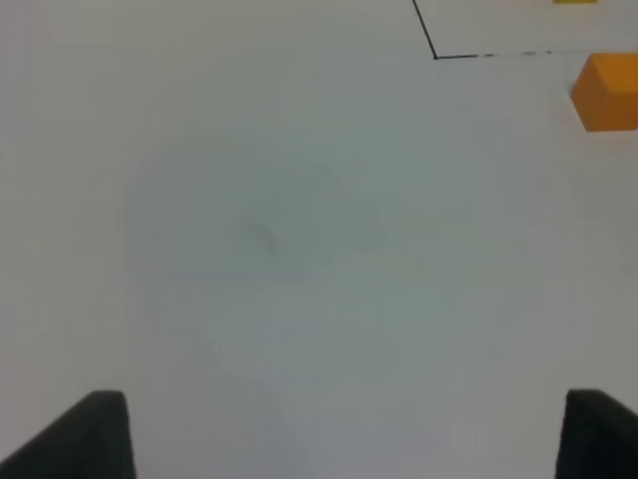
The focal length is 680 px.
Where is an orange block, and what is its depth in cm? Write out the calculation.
Position in the image: (614, 94)
Opposite edges: (615, 53), (615, 130)
Span in pixels = 130 - 53 = 77 px
True span ~ 5.3 cm
Depth = focal length * true span / span in pixels = 680 * 5.3 / 77 = 46.8 cm
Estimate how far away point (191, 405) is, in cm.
34.6
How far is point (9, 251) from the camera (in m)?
0.393
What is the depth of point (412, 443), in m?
0.343
